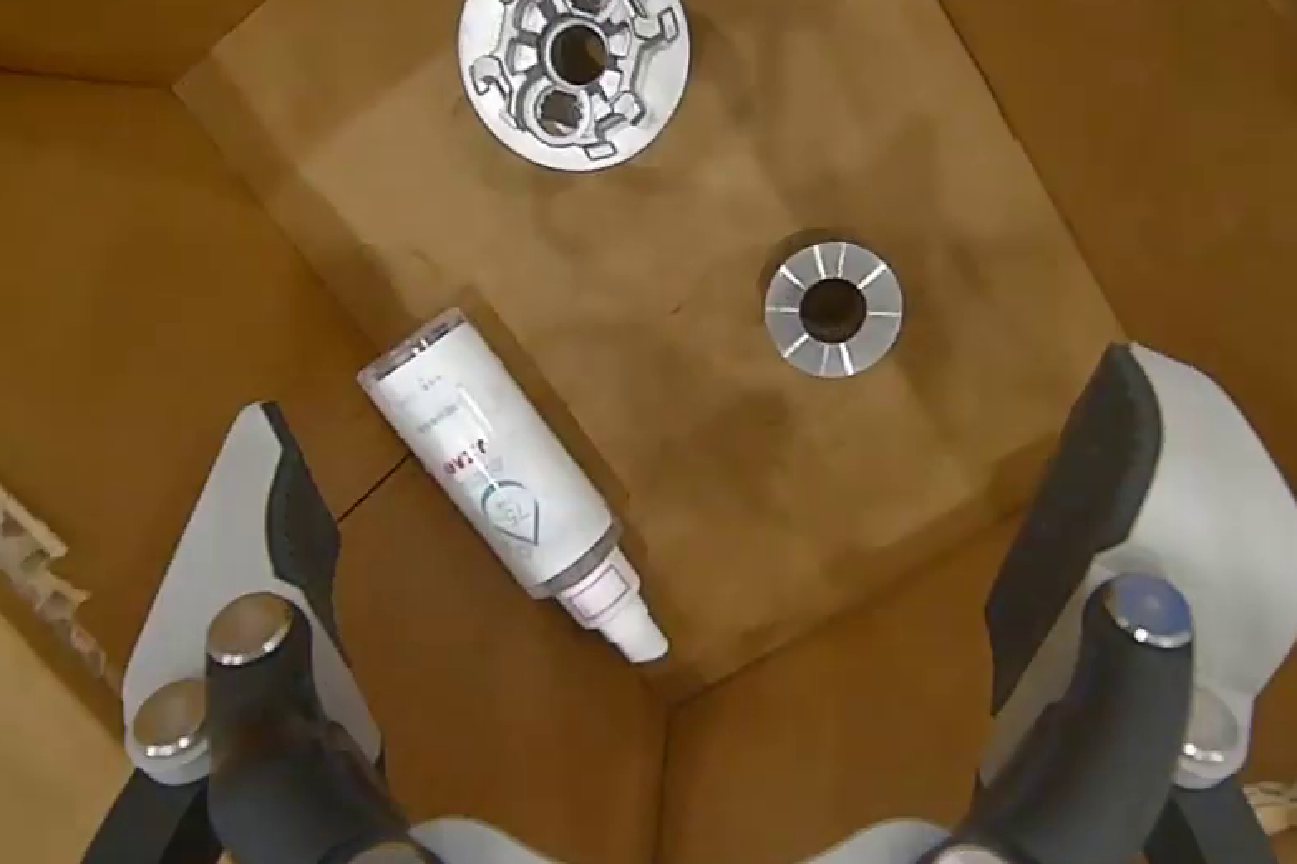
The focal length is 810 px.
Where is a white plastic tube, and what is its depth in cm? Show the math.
Location: (503, 481)
Edges: (405, 340), (649, 660)
Size in the image = √((649 − 405)² + (660 − 340)²) = 402 px
Actual size ≈ 13.8 cm
Distance = focal length × actual size / size in the image = 810 × 13.8 / 402 = 27.8 cm
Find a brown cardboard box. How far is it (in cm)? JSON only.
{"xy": [10, 229], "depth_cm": 17.8}
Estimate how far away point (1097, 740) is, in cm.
6.7
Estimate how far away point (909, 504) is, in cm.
29.4
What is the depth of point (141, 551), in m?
0.17
